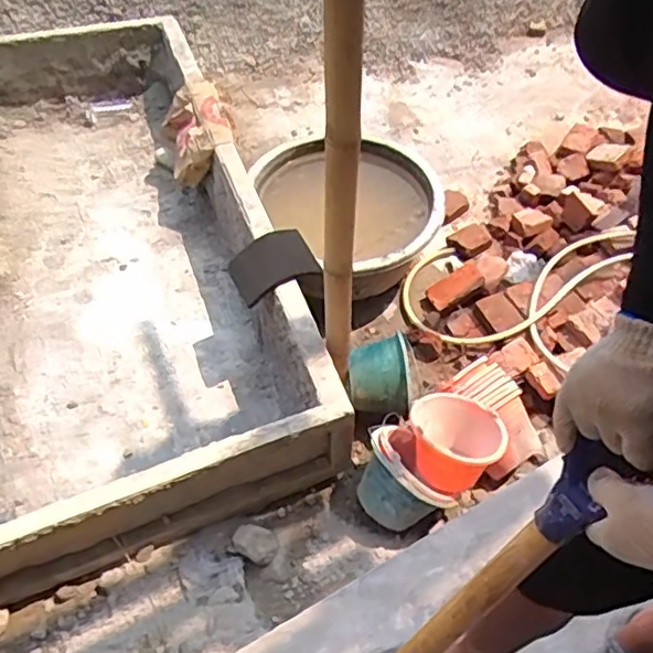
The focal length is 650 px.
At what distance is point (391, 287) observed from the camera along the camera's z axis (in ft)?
7.585

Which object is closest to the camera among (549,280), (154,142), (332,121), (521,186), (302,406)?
(332,121)

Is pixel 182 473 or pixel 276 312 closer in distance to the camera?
pixel 182 473

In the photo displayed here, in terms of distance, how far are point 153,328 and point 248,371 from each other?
363mm

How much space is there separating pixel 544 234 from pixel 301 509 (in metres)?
1.294

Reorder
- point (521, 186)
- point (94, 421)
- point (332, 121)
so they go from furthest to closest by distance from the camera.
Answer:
point (521, 186)
point (94, 421)
point (332, 121)

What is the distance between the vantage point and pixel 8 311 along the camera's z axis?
6.845ft

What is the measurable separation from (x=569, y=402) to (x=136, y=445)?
153.5 centimetres

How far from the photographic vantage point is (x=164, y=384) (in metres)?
2.009

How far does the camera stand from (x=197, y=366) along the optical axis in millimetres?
2061

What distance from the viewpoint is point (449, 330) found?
84.72 inches

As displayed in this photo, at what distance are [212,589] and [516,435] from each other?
2.935ft

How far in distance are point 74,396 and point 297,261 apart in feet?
2.629

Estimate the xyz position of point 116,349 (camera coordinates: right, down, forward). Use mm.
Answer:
(-676, 73, 2087)

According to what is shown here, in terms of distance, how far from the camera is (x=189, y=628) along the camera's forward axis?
1.582m

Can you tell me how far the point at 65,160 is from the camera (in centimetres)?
264.5

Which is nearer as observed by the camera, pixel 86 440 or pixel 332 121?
pixel 332 121

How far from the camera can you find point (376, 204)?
2.214 metres

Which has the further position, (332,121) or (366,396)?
(366,396)

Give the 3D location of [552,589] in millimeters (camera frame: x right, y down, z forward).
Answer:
(289, 337, 830)

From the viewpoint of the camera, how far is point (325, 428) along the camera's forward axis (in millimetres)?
1565

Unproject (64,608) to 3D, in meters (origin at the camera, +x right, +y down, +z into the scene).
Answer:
(-0.647, 0.696, 1.602)

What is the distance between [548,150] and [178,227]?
1495 millimetres
